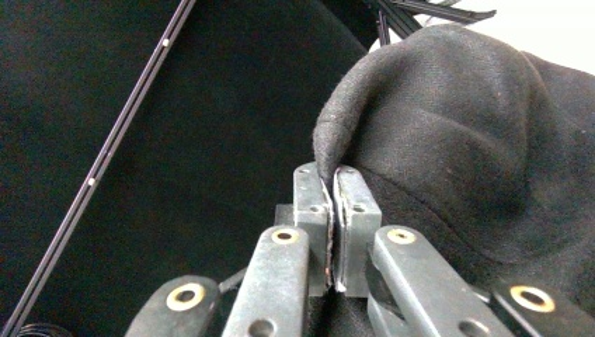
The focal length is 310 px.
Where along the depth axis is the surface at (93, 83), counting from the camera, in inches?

About 39 in.

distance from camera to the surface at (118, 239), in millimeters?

About 1122 mm.

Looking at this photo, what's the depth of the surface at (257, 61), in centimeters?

About 125 cm.

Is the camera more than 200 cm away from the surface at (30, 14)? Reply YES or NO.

NO.

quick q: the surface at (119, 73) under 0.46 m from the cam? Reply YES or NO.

NO.

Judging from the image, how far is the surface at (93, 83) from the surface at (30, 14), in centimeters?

About 23 cm.

